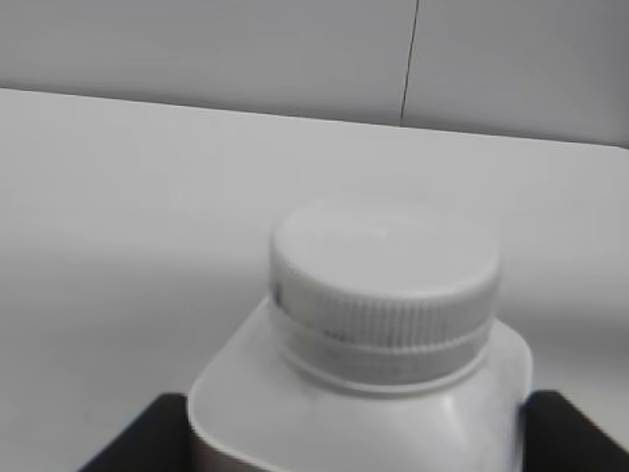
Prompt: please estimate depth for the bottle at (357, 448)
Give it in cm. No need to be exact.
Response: 10

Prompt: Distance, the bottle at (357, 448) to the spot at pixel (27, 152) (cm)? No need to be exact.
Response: 39

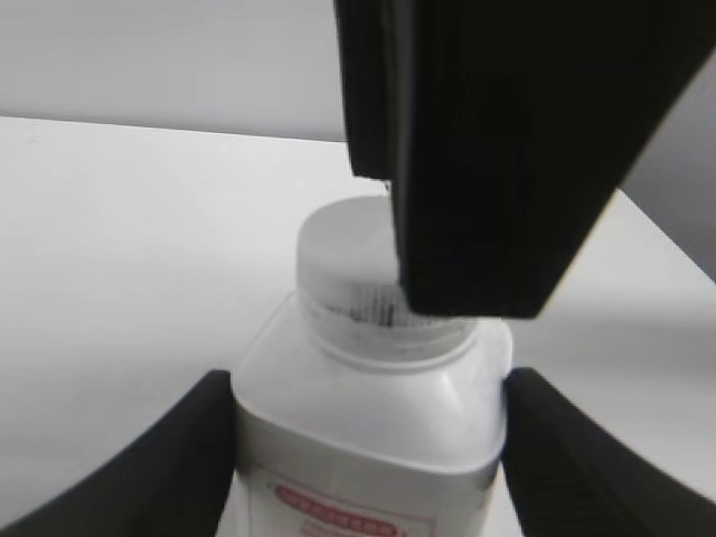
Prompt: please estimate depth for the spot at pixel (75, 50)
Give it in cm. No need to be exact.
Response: 49

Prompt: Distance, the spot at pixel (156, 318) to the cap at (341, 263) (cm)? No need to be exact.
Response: 21

